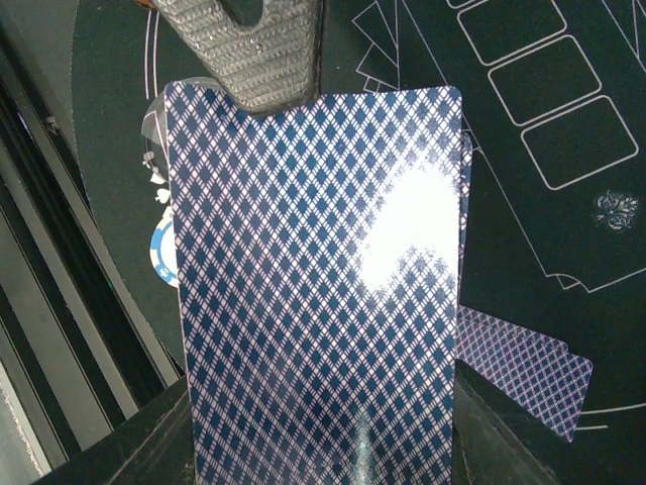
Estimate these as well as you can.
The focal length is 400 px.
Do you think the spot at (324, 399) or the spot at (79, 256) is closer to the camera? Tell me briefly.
The spot at (324, 399), by the look of it.
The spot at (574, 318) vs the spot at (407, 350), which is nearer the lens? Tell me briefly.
The nearer one is the spot at (407, 350).
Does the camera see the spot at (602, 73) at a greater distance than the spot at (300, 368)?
yes
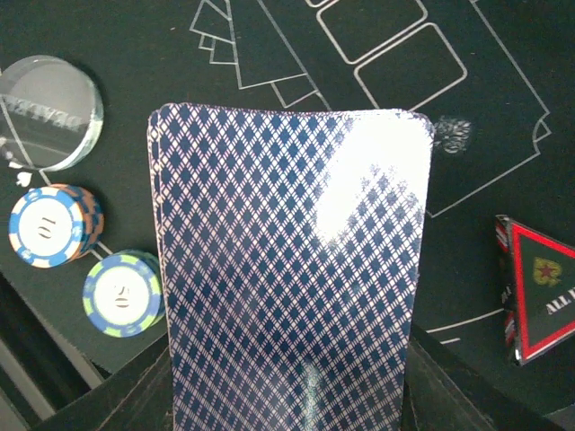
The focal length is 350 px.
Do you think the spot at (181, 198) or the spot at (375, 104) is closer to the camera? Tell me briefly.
The spot at (181, 198), by the look of it.
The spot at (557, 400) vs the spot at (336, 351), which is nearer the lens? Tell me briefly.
The nearer one is the spot at (336, 351).
